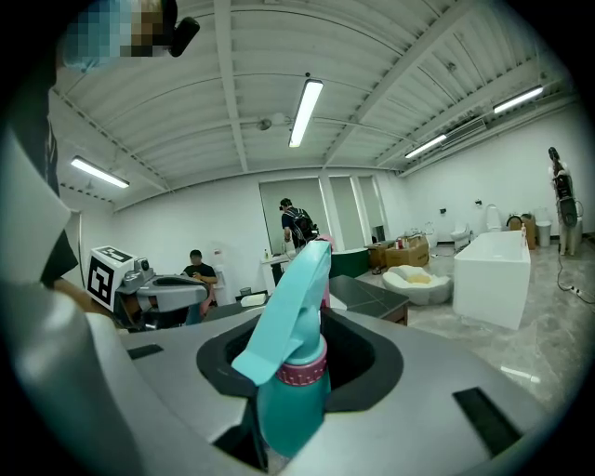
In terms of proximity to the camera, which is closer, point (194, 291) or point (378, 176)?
point (194, 291)

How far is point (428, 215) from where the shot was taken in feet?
11.46

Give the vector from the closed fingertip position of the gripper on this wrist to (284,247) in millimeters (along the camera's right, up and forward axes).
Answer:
(-360, -157, 3112)

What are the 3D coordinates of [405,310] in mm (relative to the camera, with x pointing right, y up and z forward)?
(394, -266, 417)

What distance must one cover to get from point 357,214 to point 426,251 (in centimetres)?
201.4

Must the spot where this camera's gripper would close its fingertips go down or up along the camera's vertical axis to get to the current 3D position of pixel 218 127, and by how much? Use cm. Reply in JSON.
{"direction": "up", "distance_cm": 174.9}

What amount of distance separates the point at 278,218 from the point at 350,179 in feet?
7.90

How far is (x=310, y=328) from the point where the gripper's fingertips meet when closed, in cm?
3.8

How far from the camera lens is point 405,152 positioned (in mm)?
3099

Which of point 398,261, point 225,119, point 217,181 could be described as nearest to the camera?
point 225,119

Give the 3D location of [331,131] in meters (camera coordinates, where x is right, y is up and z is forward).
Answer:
(0.613, 2.091, 2.318)

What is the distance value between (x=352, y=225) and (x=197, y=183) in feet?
13.36

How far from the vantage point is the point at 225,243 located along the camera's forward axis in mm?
2839

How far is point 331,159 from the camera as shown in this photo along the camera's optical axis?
9.971ft

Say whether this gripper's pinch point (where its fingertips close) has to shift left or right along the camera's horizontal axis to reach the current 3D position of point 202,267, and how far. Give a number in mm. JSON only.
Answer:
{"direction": "left", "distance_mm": 1774}

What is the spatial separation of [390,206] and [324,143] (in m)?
2.82

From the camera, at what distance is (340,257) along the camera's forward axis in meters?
2.80

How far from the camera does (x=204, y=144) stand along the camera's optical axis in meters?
1.87

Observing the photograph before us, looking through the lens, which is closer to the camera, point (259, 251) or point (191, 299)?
point (191, 299)

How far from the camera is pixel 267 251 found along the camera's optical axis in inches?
120.99

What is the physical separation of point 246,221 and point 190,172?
1.71 metres

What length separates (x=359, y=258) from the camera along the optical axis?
9.774 ft

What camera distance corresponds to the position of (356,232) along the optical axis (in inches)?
148.13

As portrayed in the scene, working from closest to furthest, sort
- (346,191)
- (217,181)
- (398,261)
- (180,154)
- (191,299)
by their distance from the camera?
(191,299) < (180,154) < (398,261) < (217,181) < (346,191)

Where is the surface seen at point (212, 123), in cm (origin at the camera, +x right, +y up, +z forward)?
(-121.5, 160.7, 143.5)

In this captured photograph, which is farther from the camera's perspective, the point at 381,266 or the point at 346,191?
the point at 346,191

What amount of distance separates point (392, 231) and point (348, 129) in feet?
10.53
